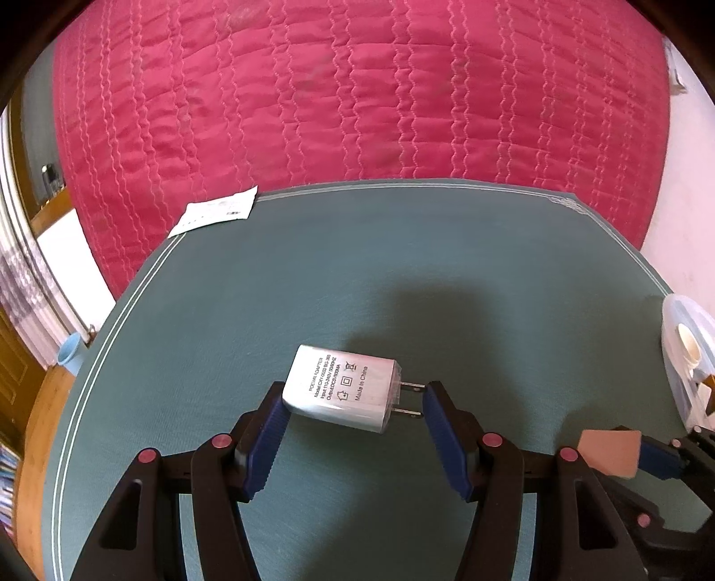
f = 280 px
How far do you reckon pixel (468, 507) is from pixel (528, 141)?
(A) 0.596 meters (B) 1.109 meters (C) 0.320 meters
A
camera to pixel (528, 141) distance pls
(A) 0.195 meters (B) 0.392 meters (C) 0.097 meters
B
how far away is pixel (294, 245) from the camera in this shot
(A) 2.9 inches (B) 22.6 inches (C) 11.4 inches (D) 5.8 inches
C
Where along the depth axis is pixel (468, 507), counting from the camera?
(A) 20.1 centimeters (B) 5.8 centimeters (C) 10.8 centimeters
C
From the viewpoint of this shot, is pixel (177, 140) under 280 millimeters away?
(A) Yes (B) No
B
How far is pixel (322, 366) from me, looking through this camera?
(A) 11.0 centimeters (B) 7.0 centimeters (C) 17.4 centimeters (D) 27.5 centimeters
A
